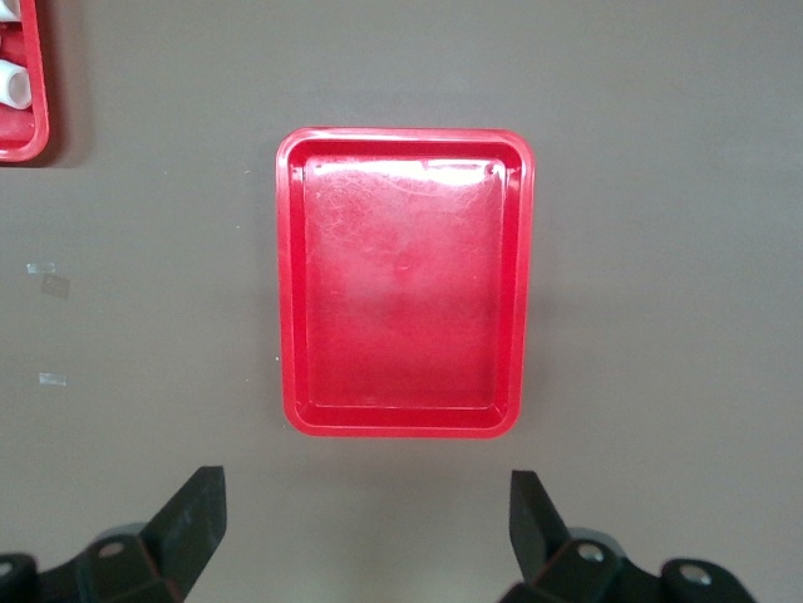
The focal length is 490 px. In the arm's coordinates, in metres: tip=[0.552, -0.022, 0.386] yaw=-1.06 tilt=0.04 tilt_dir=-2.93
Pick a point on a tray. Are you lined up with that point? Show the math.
Tray: at (405, 225)
Going straight down, the gripper lands at: (395, 303)
Offset right in the image: about 0.012 m
Offset up in the image: about 0.086 m
Image right, in the arm's axes = (cos(yaw), sin(yaw)) = (cos(-1.06), sin(-1.06)) = (0.489, -0.872)
Image up, in the arm's axes = (-sin(yaw), cos(yaw)) = (0.872, 0.489)
Move = offset right * image right + offset up * image up = 0.012 * (0.489, -0.872) + 0.086 * (0.872, 0.489) = (0.081, 0.032) m
Target = tip + move = (0.552, -0.022) + (0.081, 0.032) = (0.633, 0.010) m
Distance to move = sqrt(0.081^2 + 0.032^2) = 0.087 m
Lined up (within 0.02 m)? 0.087 >= 0.02, so no
